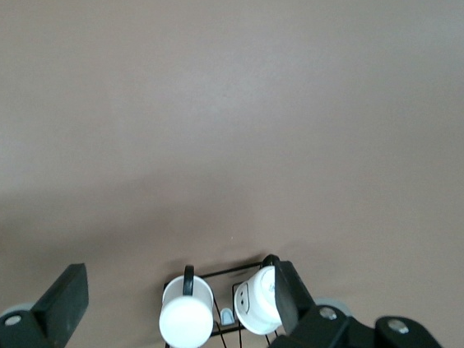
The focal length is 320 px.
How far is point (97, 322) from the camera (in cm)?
65.1
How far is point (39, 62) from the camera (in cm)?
59.5
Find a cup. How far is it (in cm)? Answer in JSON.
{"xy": [187, 315], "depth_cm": 49.9}
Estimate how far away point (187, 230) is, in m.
0.640
